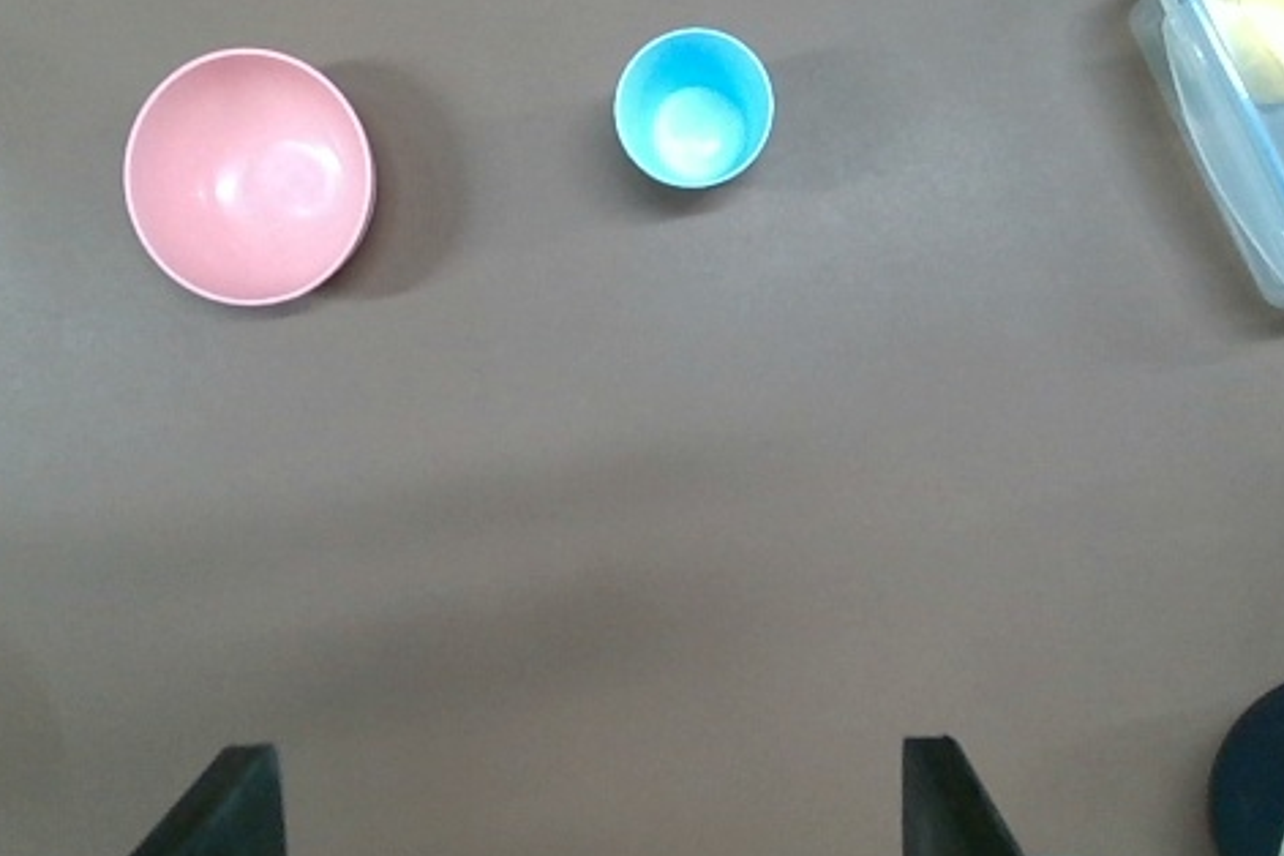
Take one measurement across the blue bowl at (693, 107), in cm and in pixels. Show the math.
Physical span ≈ 8.7 cm
Edges: (693, 28), (693, 186)
Apparent span = 186 − 28 = 158 px
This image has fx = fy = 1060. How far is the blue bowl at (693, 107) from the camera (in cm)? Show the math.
Depth = focal length × physical span ÷ apparent span = 1060 × 8.7 ÷ 158 = 58.4 cm
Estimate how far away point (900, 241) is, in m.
0.583
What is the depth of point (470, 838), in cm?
62.2
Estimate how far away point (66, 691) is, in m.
0.632
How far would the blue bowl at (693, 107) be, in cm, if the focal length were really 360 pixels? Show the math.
Depth = focal length × physical span ÷ apparent span = 360 × 8.7 ÷ 158 = 19.8 cm
